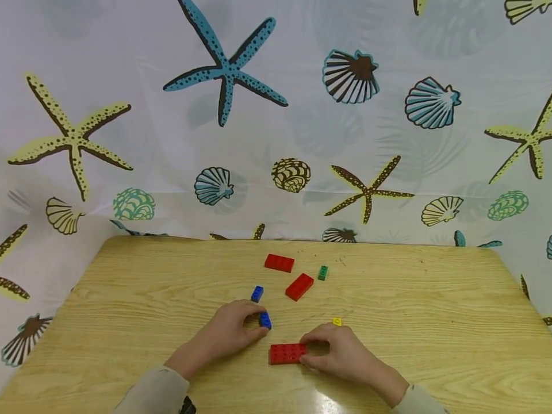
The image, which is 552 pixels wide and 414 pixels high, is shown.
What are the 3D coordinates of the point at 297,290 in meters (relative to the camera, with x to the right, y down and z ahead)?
(0.046, 0.197, 0.650)

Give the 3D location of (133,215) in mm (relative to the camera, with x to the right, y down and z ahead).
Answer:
(-296, 19, 667)

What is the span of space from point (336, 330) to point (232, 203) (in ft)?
1.241

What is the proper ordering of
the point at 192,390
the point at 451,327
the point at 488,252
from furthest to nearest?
the point at 488,252 > the point at 451,327 > the point at 192,390

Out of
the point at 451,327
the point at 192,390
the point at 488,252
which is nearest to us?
the point at 192,390

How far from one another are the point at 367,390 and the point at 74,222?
0.667 metres

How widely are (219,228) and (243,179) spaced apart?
0.570 feet

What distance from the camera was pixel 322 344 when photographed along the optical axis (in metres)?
0.556

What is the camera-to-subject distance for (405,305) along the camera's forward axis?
0.637 metres

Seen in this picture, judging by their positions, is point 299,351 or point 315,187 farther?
point 315,187

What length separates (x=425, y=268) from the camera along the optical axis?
720 mm

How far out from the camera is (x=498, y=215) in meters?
0.689

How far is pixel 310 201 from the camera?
696 mm

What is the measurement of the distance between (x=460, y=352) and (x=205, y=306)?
20.08 inches

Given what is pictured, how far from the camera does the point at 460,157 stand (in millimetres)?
582

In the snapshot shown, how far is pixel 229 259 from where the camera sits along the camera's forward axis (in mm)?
743

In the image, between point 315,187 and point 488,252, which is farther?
point 488,252

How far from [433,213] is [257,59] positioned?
53.5 centimetres

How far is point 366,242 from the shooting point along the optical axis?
2.595 ft

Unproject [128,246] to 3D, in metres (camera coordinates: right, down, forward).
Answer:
(-0.362, 0.108, 0.791)

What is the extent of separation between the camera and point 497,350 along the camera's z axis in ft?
1.836

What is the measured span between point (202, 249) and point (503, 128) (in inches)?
27.70

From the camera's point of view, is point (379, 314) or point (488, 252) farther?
point (488, 252)
